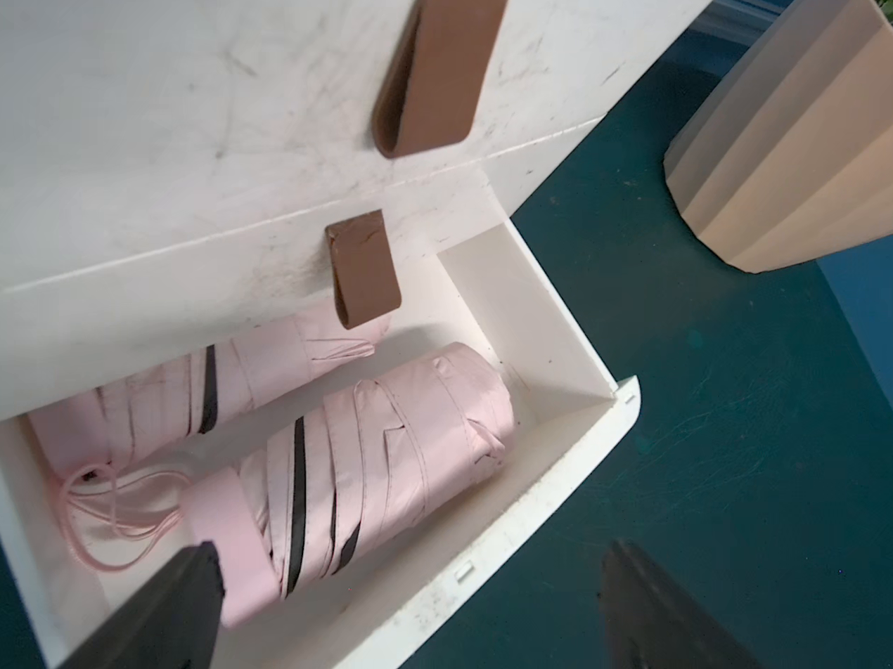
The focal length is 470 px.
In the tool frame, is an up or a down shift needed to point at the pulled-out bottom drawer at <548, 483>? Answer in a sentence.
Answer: Go down.
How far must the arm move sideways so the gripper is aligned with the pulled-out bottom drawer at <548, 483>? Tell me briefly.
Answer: 5.7 cm to the right, roughly.
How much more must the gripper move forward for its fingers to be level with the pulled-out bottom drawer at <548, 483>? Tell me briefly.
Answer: 7.8 cm forward.
